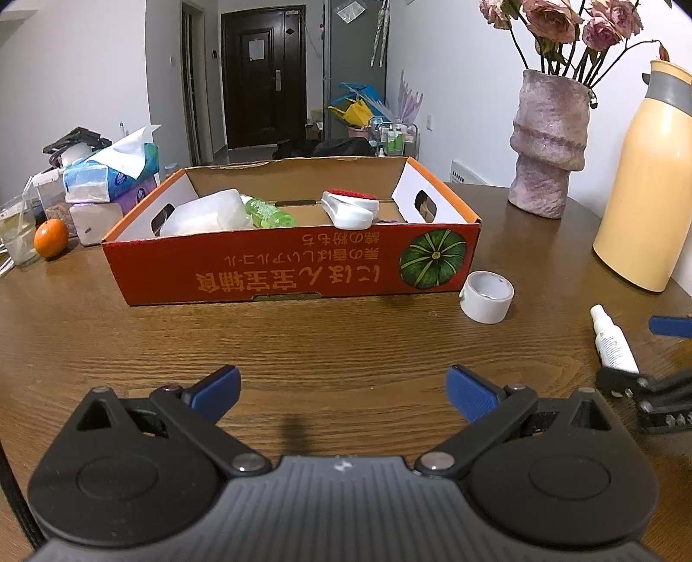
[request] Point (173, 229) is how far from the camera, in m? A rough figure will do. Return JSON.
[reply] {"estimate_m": 0.30}
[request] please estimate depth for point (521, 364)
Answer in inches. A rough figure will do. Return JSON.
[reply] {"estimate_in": 8}
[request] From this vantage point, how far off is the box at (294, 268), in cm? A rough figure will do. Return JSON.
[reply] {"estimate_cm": 25}
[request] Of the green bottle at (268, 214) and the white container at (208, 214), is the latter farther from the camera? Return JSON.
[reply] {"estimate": false}
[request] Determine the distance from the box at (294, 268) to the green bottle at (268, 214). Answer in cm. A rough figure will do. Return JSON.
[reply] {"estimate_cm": 12}
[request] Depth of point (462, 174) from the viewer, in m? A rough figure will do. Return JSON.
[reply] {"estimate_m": 1.26}
